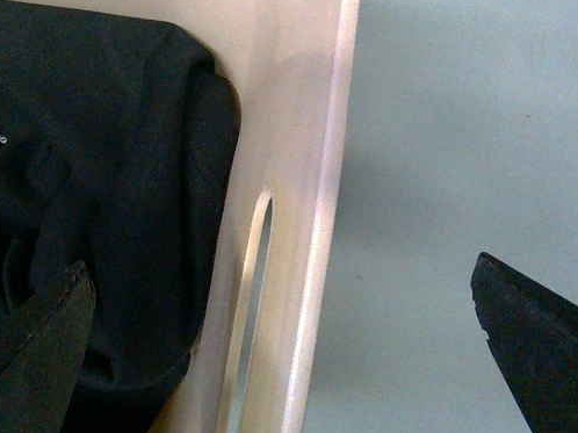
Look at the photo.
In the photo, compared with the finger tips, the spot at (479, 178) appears higher.
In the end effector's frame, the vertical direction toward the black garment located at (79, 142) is down.
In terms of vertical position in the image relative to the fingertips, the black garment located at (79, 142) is further up.
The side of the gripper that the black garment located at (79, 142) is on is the left.
